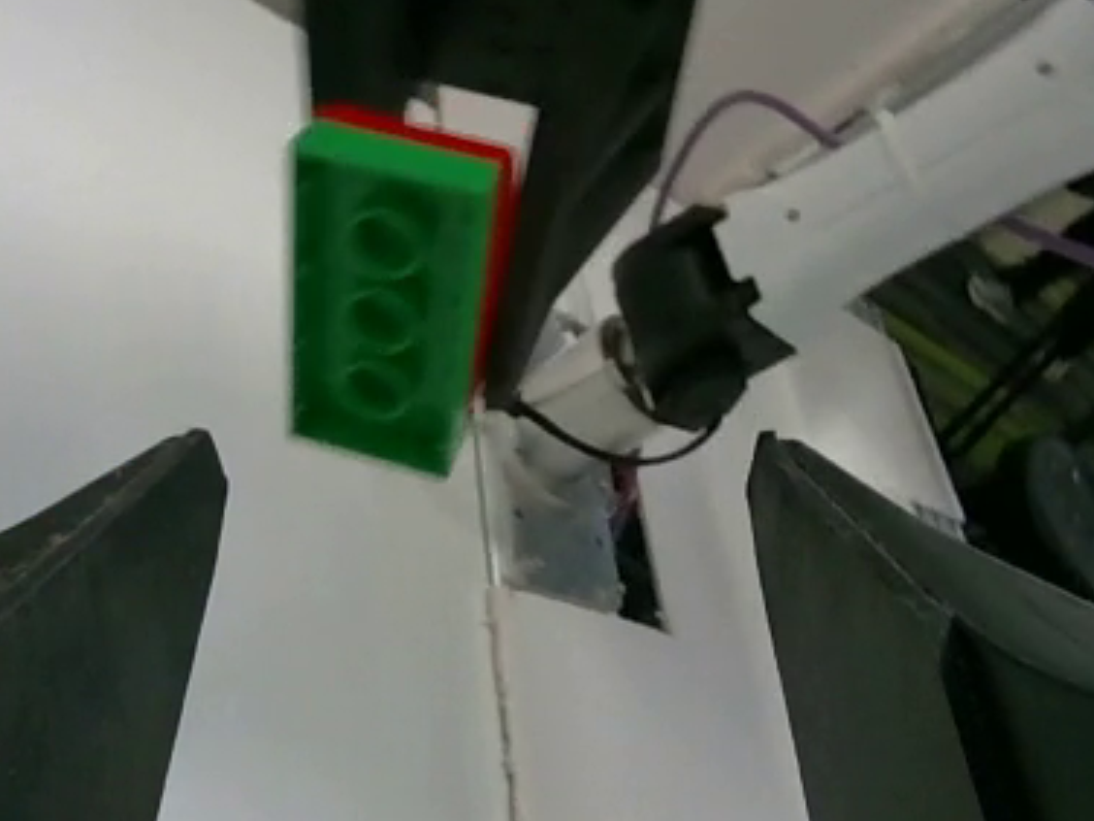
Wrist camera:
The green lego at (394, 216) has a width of 1.2 inches.
